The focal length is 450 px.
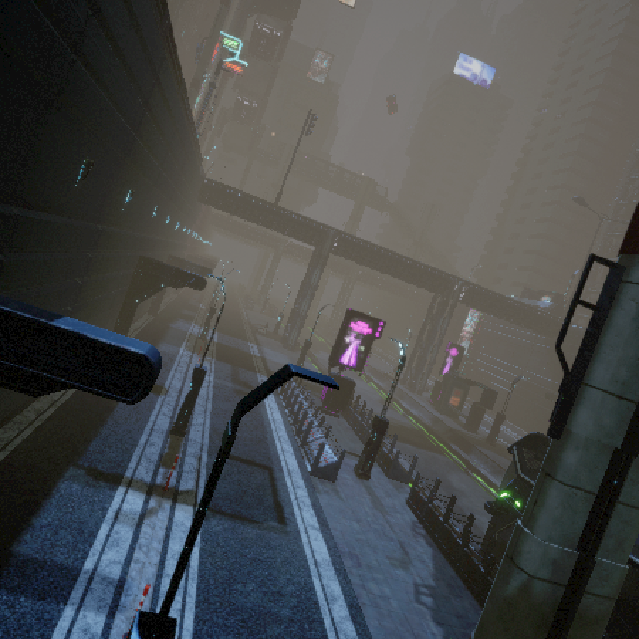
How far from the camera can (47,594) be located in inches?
310

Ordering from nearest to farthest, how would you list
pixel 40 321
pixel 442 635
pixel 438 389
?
pixel 40 321
pixel 442 635
pixel 438 389

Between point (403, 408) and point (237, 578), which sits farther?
point (403, 408)

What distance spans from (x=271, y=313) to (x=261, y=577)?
5763 centimetres

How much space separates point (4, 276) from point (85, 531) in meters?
5.59

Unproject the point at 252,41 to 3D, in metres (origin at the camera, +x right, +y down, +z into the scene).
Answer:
(-9.50, -38.95, 60.48)

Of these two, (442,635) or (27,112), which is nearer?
(27,112)

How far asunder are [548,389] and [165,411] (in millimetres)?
42596

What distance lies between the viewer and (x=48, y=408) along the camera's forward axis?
1410 centimetres

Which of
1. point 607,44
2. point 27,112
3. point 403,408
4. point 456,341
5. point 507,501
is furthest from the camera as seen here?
point 607,44

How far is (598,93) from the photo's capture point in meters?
77.4

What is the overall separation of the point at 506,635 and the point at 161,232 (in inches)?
1015

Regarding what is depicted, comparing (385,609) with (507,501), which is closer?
(385,609)

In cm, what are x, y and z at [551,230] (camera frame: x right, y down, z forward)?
(3936, -1539, 7929)

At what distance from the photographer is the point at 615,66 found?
77.3 meters

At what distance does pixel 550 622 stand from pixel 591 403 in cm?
410

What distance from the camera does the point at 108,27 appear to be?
29.6 feet

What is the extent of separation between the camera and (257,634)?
29.5 ft

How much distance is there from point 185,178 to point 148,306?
1176 centimetres

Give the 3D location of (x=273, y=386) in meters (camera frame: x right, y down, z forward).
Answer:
(-0.49, 0.68, 4.70)

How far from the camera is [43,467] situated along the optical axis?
11.1 m

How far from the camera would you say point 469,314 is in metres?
66.2

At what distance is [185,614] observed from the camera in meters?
8.73
